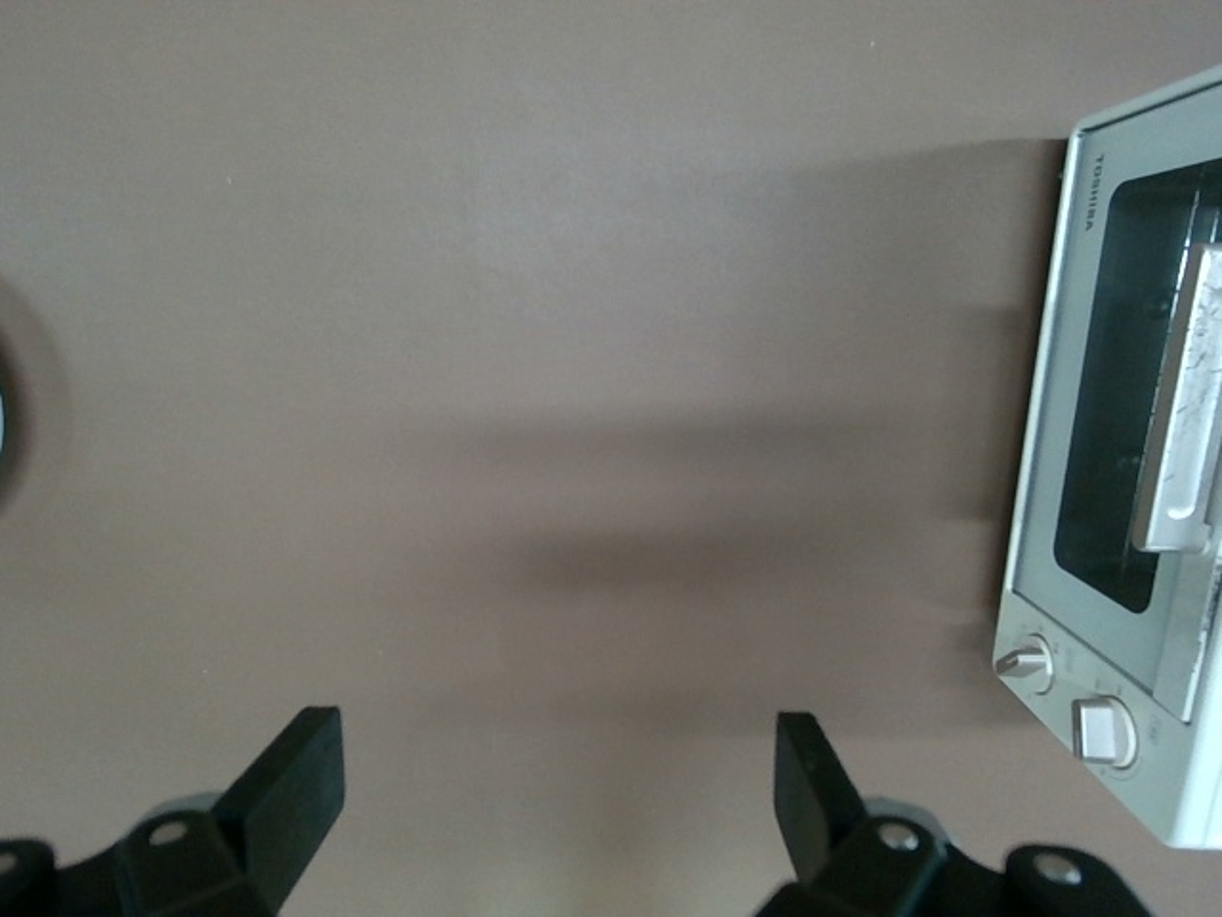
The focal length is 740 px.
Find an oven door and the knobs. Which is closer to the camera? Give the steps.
Oven door: pixel (1119, 381), depth ≈ 40.1 cm
Knobs: pixel (1026, 663), depth ≈ 45.3 cm
Compare the depths: 40.1 < 45.3
Closer: oven door
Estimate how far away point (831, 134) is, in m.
0.470
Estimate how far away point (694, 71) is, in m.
0.462
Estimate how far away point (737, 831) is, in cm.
57.7
